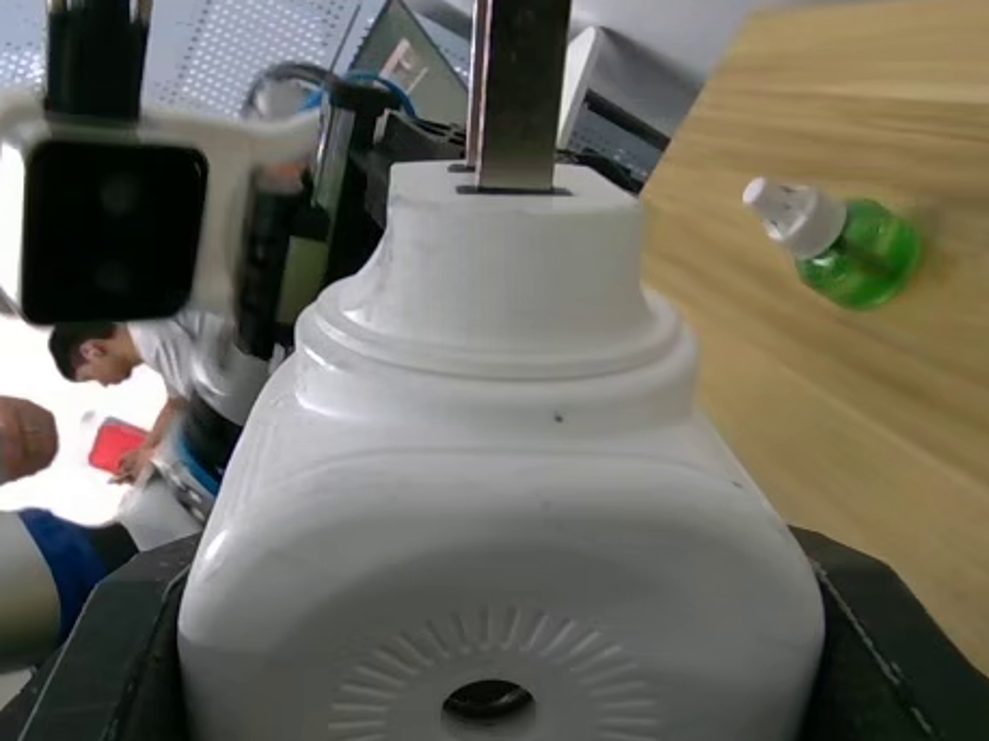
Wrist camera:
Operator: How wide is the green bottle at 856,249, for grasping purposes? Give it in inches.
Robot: 1.4 inches.
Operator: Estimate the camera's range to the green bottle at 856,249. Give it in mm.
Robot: 359 millimetres.
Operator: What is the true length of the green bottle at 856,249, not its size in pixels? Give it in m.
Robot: 0.080 metres.
